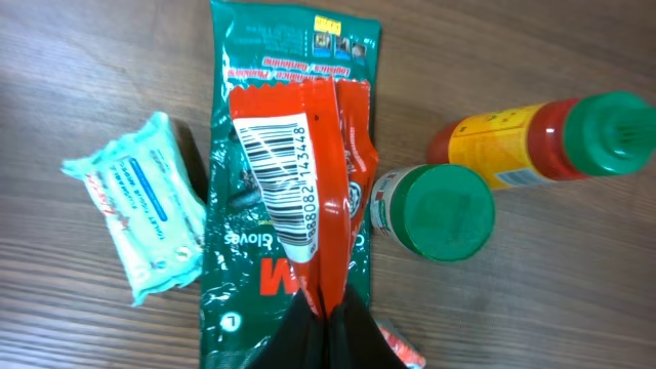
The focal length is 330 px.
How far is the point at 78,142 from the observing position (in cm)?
26.0

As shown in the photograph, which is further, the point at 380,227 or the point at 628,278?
the point at 628,278

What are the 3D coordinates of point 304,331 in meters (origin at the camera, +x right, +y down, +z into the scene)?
(-0.005, 0.030, 0.068)

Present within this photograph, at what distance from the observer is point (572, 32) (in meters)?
0.327

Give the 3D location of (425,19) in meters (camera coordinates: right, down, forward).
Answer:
(0.089, -0.151, 0.304)

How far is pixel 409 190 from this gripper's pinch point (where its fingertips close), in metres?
0.131

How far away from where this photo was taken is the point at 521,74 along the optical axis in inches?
12.51

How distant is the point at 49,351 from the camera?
0.840 feet

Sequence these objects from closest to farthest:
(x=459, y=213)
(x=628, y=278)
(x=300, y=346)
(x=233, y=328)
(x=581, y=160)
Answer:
(x=300, y=346), (x=581, y=160), (x=459, y=213), (x=233, y=328), (x=628, y=278)

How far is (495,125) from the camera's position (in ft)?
0.702

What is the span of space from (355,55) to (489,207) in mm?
158

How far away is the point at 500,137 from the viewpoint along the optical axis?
206 millimetres

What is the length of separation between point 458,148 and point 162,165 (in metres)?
0.215

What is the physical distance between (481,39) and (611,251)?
24.9 centimetres

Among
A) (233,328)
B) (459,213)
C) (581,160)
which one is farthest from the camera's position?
(233,328)

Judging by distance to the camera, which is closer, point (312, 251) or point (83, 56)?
point (312, 251)

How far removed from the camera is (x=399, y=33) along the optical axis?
30.0 centimetres

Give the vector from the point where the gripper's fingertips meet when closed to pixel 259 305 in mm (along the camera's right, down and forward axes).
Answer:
(-53, 61, 164)

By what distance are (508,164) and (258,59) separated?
0.190m

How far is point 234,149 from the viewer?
10.01 inches

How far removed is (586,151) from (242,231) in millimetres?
219

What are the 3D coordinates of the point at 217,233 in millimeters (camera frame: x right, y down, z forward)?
(-83, 36, 250)

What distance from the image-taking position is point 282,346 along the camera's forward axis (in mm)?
61

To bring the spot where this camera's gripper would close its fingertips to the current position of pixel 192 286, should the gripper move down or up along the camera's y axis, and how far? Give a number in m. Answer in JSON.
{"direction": "down", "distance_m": 0.050}

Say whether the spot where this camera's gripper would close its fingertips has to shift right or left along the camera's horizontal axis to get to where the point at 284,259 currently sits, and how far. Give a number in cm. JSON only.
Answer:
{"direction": "left", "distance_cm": 3.5}

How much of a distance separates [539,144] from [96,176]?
27.4cm

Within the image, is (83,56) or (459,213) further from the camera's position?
(83,56)
